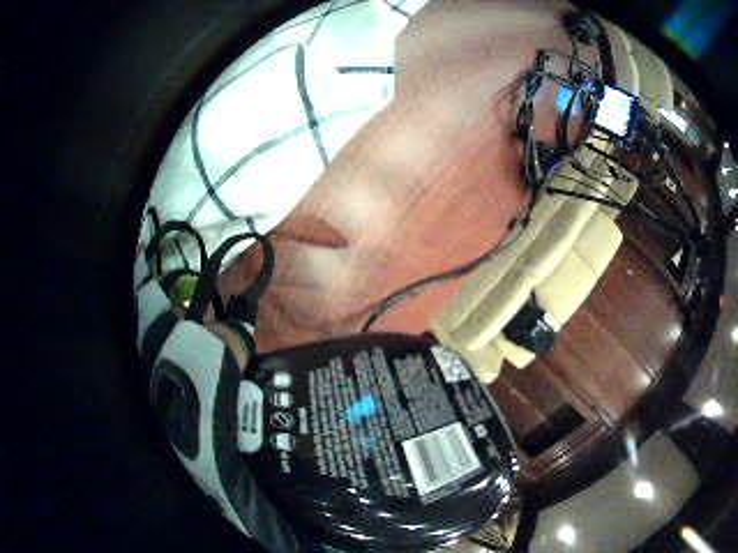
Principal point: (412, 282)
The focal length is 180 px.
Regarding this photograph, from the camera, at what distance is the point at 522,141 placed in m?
0.148

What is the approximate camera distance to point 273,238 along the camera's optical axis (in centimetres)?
9.5

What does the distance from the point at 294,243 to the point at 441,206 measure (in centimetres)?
13.3

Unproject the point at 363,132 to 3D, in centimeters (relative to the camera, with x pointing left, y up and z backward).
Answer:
(3.1, 9.3, -8.3)

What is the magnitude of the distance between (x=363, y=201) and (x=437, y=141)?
75 millimetres

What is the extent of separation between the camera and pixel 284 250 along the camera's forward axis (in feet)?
0.347

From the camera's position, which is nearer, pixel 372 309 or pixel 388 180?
pixel 388 180

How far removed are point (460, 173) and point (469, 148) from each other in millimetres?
26

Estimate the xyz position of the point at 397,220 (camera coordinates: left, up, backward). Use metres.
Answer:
(0.013, 0.055, -0.147)

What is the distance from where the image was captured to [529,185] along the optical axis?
22.1 centimetres

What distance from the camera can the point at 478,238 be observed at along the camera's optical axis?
9.50 inches

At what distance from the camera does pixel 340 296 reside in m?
0.169

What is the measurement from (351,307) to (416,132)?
17.9cm

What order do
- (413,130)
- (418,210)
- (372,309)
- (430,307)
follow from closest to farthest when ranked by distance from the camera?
(413,130) < (418,210) < (372,309) < (430,307)

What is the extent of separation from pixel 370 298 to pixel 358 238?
0.082 metres

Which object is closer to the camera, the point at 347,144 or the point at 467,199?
the point at 347,144

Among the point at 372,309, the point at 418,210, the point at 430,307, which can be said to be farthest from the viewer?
the point at 430,307

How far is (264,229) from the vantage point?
0.081 metres

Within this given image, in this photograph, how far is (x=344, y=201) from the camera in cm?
11.0

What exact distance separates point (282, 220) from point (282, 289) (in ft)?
0.204

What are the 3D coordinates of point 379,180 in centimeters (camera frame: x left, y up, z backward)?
(2.4, 7.3, -11.3)

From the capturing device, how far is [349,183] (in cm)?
10.3

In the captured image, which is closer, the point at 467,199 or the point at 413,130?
the point at 413,130
